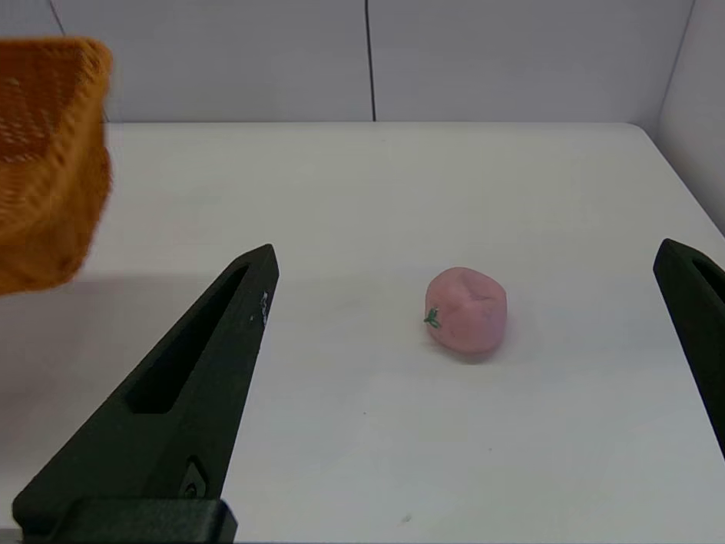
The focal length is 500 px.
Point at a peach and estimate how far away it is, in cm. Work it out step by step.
Pixel: (465, 310)
Edges: (464, 356), (468, 268)
Size in the image = √((468 − 464)² + (356 − 268)²) = 88 px
True size ≈ 5.9 cm
Depth = focal length × true size / size in the image = 500 × 5.9 / 88 = 33.5 cm
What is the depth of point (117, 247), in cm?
44.4
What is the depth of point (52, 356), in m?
0.340
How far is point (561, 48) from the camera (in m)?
0.595
